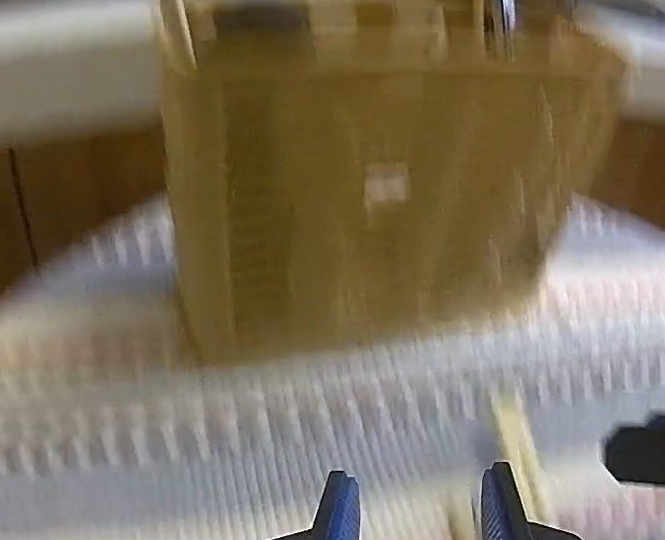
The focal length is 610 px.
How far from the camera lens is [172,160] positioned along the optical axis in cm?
21.3

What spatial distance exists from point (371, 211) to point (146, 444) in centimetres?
13.2

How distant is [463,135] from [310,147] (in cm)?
5.9

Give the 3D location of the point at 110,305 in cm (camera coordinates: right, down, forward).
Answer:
(-11.4, 1.6, 29.6)

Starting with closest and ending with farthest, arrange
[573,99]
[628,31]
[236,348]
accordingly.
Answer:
[573,99] < [236,348] < [628,31]

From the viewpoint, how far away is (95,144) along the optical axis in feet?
1.049

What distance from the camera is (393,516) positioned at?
0.223 metres

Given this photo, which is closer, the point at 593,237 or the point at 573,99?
the point at 573,99

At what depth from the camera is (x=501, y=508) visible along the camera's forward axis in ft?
0.329

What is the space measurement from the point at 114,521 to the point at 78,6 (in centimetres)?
28.8

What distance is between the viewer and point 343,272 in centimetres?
25.1

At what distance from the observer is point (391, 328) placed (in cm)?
28.5

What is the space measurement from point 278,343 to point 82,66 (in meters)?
0.173

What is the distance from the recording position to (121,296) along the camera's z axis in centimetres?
30.1

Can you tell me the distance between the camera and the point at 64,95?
28.6 centimetres

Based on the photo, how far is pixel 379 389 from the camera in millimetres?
270

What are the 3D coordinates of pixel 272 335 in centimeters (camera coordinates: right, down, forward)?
(-2.6, 2.8, 26.4)

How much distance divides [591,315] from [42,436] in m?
0.288

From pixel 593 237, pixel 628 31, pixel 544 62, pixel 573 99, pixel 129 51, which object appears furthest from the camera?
pixel 628 31

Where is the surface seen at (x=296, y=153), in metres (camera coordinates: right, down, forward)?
(-0.013, -0.040, 0.205)

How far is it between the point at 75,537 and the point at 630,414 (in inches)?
10.19

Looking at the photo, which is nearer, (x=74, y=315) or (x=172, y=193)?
(x=172, y=193)

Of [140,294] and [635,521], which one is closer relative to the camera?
[635,521]
